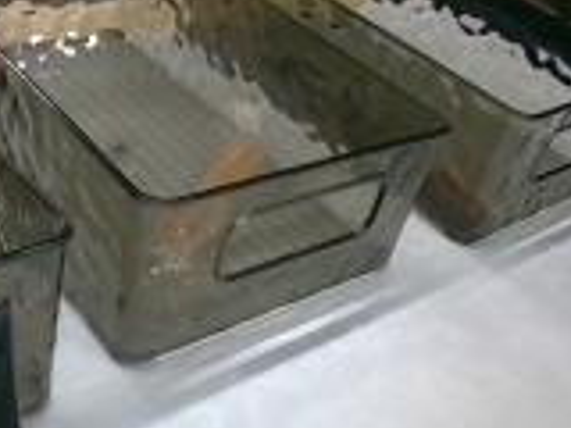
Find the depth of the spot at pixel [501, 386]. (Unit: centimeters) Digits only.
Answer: 32
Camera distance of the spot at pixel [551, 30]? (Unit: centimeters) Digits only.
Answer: 50
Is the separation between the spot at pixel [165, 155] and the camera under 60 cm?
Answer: yes
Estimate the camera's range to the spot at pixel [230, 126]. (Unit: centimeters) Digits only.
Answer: 44
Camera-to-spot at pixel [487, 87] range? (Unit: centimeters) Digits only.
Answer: 54
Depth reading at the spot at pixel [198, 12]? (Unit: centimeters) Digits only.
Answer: 44
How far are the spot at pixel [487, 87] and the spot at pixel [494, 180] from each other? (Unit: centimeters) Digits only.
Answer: 18
